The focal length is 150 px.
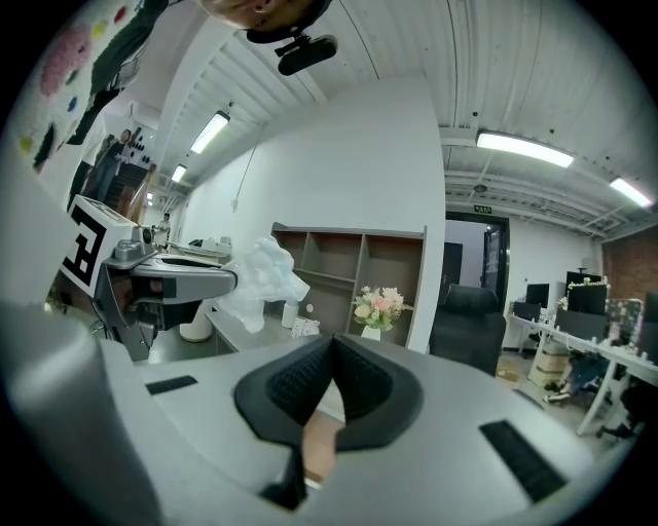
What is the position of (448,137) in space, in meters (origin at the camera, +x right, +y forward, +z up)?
(1.269, 1.179, 1.345)

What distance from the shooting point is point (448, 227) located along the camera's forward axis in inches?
119.74

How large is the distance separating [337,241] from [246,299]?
28.21 inches

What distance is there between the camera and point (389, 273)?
69.6 centimetres

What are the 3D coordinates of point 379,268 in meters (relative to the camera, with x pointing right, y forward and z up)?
(0.227, 0.721, -0.041)

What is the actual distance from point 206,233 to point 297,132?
194.9cm

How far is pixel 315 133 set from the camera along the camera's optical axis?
111.3 cm

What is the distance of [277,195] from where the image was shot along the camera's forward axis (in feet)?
3.909

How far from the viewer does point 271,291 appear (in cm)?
17.6

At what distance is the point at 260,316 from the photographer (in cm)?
17.4

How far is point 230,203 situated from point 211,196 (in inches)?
43.75

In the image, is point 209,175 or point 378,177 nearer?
point 378,177

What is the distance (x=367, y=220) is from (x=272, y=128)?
1.871m

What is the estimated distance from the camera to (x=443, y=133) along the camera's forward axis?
3.939 feet

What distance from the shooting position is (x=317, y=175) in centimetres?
100.9

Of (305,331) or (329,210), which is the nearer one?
(305,331)

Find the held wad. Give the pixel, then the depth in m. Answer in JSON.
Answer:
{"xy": [261, 279], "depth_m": 0.172}

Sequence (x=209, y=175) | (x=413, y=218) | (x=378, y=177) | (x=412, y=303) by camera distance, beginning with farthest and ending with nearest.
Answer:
(x=209, y=175) > (x=378, y=177) > (x=413, y=218) > (x=412, y=303)
